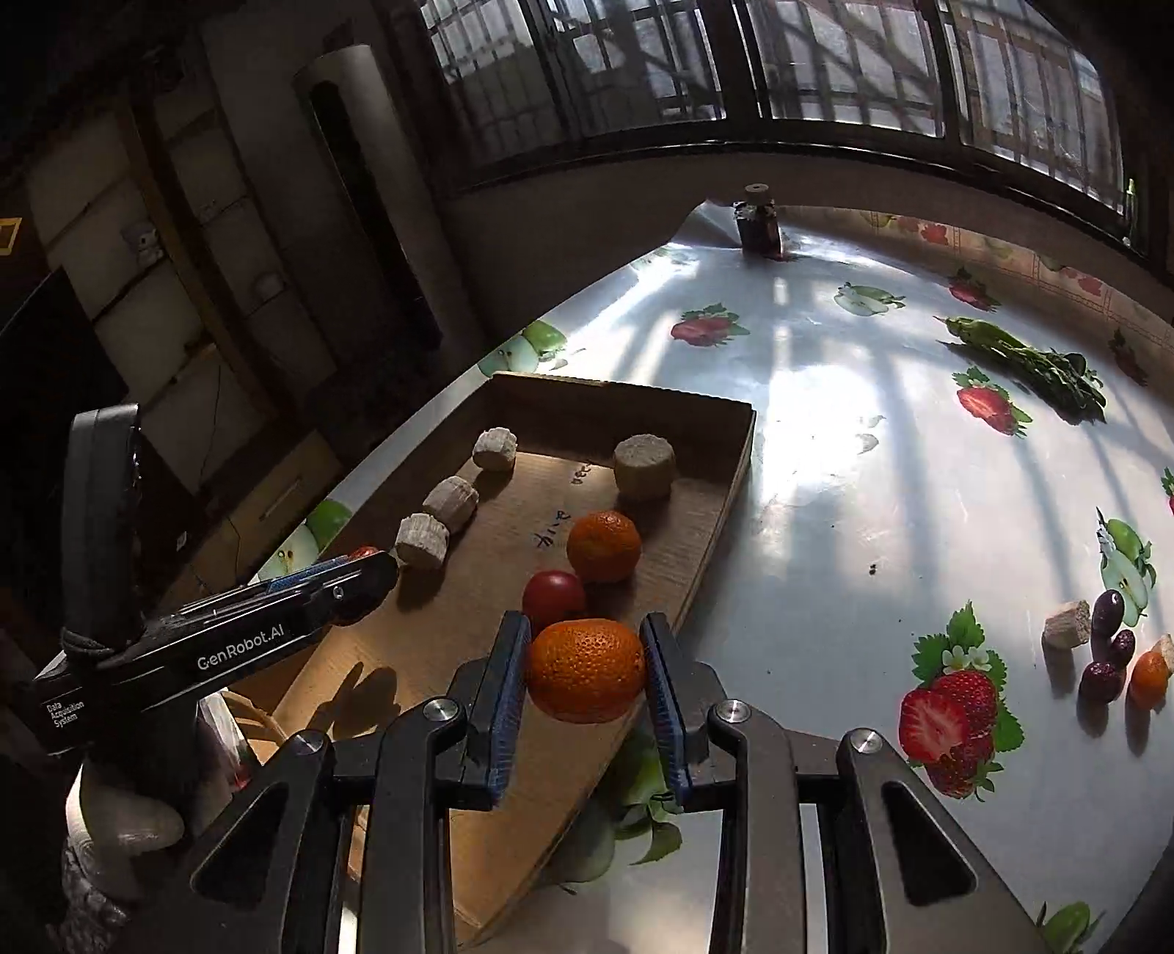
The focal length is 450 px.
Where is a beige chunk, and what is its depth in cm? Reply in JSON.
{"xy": [646, 461], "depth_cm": 23.7}
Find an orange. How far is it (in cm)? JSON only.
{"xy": [585, 674], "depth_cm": 10.4}
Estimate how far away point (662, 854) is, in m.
0.14
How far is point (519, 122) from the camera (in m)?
1.34
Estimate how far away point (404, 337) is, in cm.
180.7
